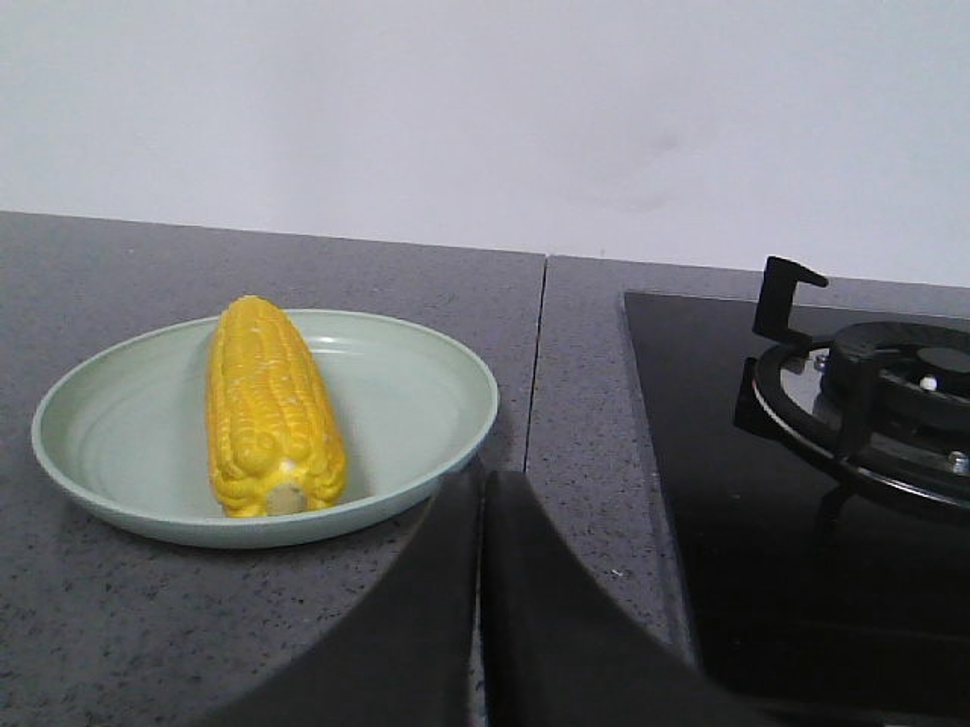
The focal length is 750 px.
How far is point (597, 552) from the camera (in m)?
0.29
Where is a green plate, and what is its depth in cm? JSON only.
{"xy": [118, 427], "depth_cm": 34.2}
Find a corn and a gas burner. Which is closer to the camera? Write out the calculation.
Corn: pixel (278, 461), depth ≈ 27.2 cm
Gas burner: pixel (870, 397), depth ≈ 35.1 cm
Depths: 27.2 < 35.1
Answer: corn
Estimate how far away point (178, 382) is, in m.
0.38
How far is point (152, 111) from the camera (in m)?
0.66
